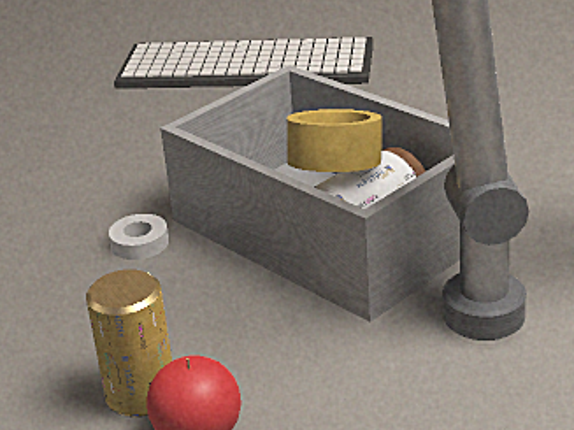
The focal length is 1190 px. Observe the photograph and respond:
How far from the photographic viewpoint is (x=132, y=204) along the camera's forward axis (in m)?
1.399

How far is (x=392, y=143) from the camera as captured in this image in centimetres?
132.5

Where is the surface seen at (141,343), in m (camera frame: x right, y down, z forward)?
(-0.127, 0.111, 1.031)

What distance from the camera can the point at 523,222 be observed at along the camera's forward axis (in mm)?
1075

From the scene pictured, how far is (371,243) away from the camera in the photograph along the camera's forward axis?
113.0cm

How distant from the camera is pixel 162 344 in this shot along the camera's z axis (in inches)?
41.40

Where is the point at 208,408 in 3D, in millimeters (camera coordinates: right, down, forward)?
(-66, 161, 993)

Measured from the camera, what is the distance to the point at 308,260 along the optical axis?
120.4 centimetres

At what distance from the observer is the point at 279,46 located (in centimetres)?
171.8

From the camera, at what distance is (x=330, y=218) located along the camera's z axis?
1.148 metres

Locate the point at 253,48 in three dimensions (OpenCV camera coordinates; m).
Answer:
(-0.049, -0.241, 1.720)

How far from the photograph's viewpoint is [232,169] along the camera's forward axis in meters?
1.232
